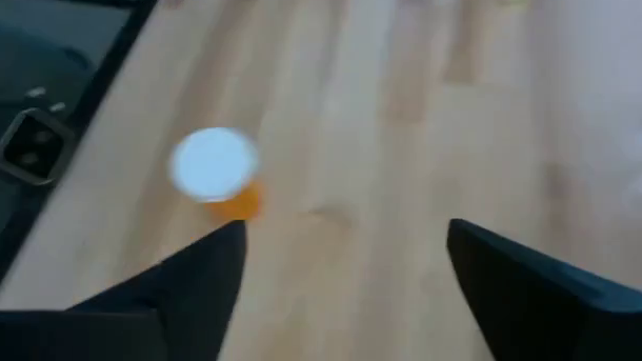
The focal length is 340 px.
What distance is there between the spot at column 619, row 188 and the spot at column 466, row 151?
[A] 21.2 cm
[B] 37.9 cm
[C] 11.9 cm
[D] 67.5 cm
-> C
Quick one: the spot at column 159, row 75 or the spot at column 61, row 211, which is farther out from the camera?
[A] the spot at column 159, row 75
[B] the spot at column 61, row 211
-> A
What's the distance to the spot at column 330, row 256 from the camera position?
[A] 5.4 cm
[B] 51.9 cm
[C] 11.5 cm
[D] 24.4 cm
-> D
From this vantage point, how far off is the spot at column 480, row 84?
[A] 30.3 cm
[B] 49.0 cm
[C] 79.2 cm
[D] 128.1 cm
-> A
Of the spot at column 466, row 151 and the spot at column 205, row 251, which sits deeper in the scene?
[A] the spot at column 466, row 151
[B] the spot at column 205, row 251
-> A
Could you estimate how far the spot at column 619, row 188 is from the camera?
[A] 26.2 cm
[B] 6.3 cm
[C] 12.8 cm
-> A
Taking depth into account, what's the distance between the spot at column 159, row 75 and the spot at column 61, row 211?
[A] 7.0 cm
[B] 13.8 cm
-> B
